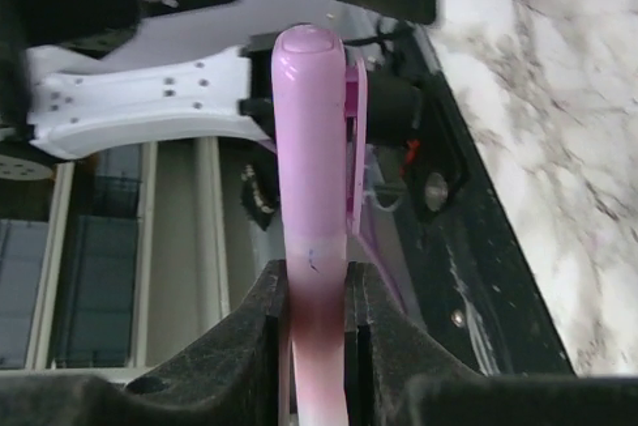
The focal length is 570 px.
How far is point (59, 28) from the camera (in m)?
0.166
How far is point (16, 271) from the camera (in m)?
2.005
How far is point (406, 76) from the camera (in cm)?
51.2
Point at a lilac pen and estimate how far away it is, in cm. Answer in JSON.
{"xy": [311, 59], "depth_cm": 10.3}
